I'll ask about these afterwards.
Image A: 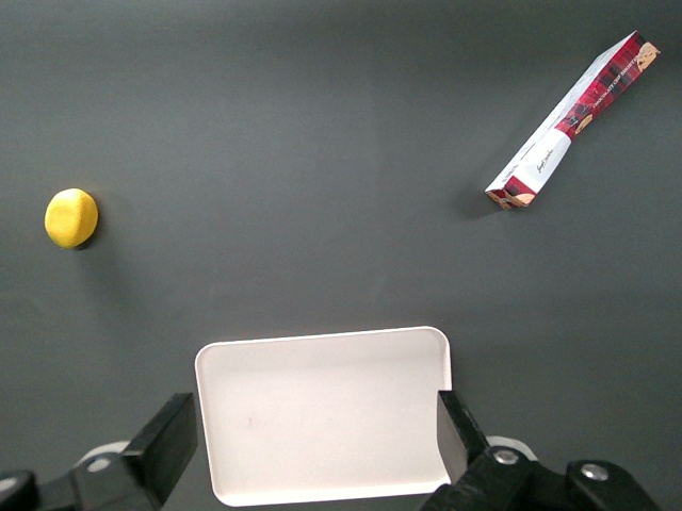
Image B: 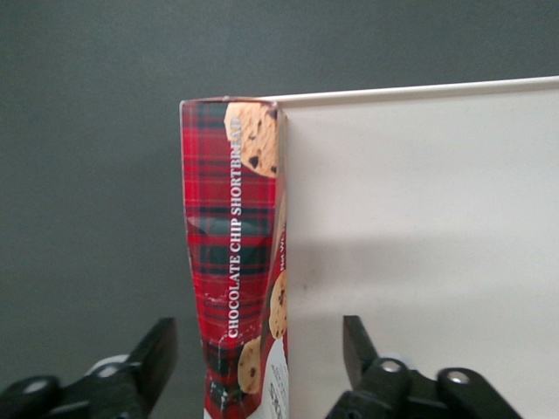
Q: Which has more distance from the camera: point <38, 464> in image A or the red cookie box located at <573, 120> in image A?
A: point <38, 464> in image A
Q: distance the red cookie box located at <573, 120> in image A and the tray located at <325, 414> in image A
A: about 51.9 cm
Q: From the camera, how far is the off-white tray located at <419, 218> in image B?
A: about 22.3 cm
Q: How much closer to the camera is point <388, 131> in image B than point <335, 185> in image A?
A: 36.9 cm
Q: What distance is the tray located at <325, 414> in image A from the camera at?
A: about 62.1 cm
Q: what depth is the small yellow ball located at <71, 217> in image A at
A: about 56.5 cm
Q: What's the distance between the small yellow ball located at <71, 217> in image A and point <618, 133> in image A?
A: about 76.6 cm
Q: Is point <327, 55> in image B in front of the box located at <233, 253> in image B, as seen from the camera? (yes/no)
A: no
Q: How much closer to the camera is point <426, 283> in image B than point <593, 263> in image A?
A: 35.8 cm
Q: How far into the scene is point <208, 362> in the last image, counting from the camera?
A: about 13.8 cm
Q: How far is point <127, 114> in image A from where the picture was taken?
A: about 58.0 cm
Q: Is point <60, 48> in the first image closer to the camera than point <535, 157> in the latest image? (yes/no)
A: no
